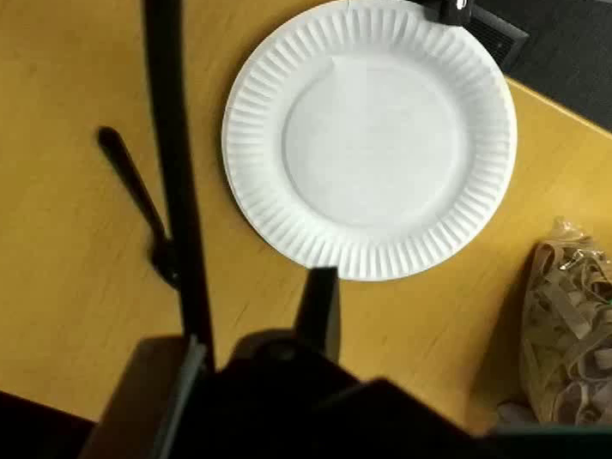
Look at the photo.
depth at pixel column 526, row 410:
23.4 inches
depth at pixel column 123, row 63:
19.5 inches
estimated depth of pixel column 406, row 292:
22.1 inches
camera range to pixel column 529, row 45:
49.0 inches
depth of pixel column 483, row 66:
18.6 inches
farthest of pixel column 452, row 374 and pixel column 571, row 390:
Pixel column 452, row 374
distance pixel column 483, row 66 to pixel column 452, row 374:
11.6 inches
